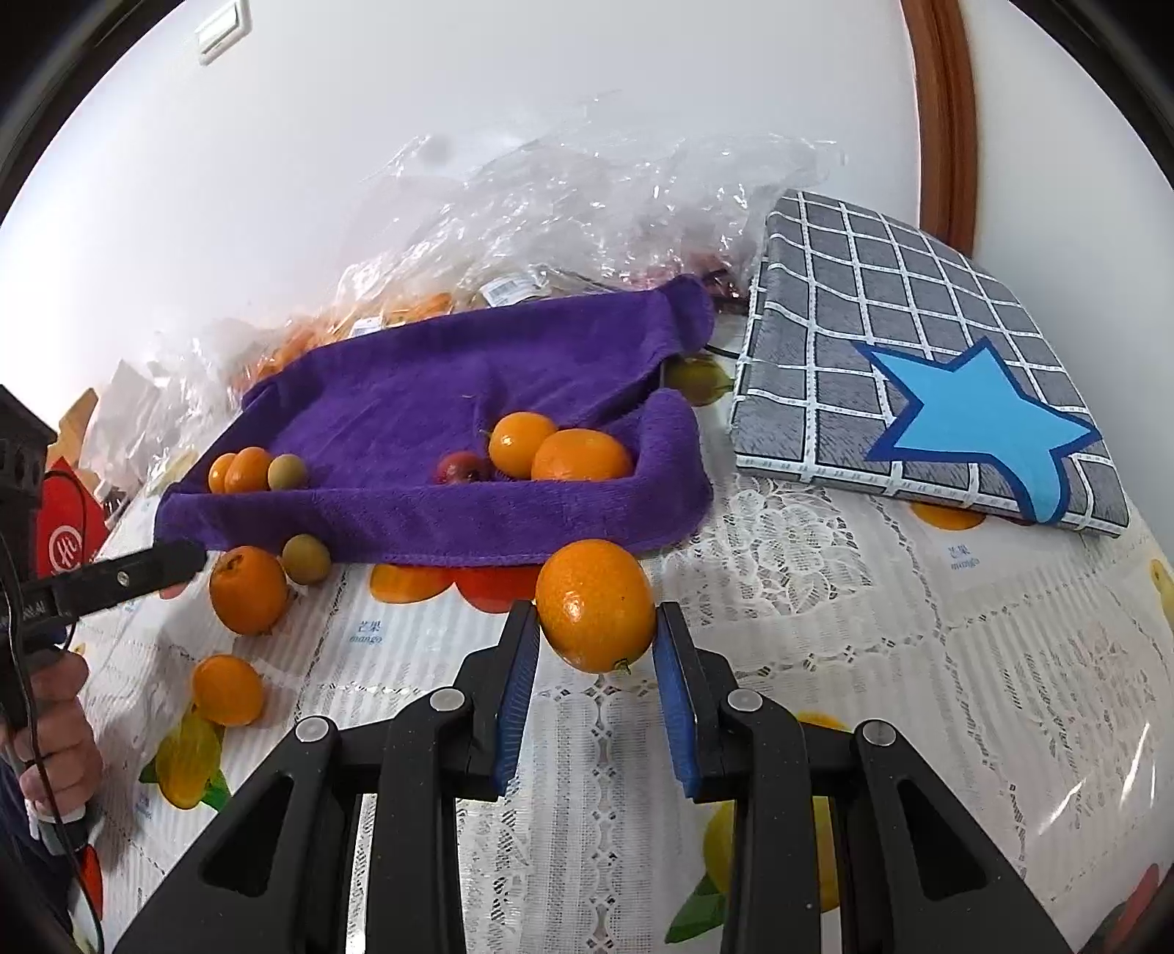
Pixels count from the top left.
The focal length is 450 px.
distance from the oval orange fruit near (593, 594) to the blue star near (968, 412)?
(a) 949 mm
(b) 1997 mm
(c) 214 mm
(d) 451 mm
c
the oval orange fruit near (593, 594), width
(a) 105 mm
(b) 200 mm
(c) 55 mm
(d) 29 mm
d
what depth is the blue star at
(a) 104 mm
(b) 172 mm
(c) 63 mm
b
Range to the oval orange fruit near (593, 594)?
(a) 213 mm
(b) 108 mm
b
